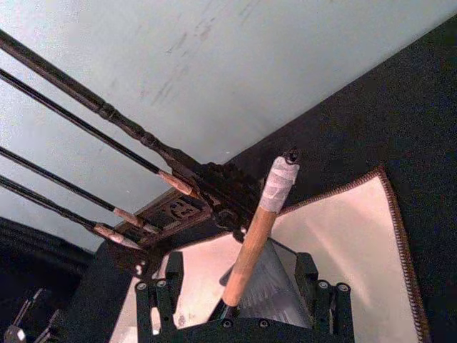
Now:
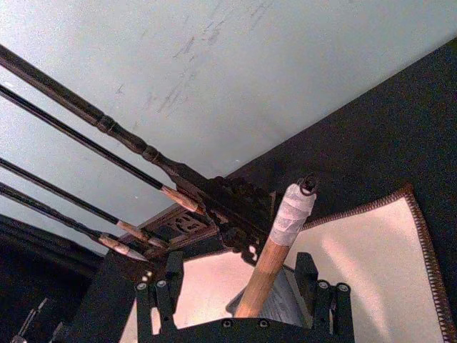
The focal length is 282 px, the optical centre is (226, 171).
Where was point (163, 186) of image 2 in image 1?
[159, 170]
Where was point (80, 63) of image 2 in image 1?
[75, 58]
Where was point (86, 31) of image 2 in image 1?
[81, 26]
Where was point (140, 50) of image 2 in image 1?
[134, 45]
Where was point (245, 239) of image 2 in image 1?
[237, 221]
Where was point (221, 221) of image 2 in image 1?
[214, 203]
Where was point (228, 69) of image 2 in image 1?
[219, 64]
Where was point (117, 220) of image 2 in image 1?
[113, 207]
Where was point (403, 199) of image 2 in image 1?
[377, 177]
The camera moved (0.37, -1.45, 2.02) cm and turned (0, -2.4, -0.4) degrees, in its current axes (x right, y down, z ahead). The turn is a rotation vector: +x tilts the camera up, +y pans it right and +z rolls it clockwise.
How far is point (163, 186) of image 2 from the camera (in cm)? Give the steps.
Same point in image 1: (159, 170)
Lens distortion: small
Without the rotation = (159, 170) rotated by (0, 2.4, 0.4) degrees = (171, 170)
Disparity in y = 170 - 186 = -16 px
Pixels from centre = 170 - 171 = -1 px
Depth = (focal length * move down - pixels from centre * move ahead) / disparity = (282 * (-1.45) - (-1) * 2.02) / (-16) = (-408.9 - (-2.02)) / (-16) = -406.88 / (-16) = 25.4 cm
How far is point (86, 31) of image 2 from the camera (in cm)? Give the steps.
Same point in image 1: (81, 26)
Lens distortion: small
Without the rotation = (81, 26) rotated by (0, 2.4, 0.4) degrees = (97, 28)
Disparity in x = 97 - 86 = 11 px
Pixels from centre = 97 - 226 = -129 px
Depth = (focal length * move right - pixels from centre * move ahead) / disparity = (282 * 0.37 - (-129) * 2.02) / 11 = (104.34 - (-260.58)) / 11 = 364.92 / 11 = 33.2 cm
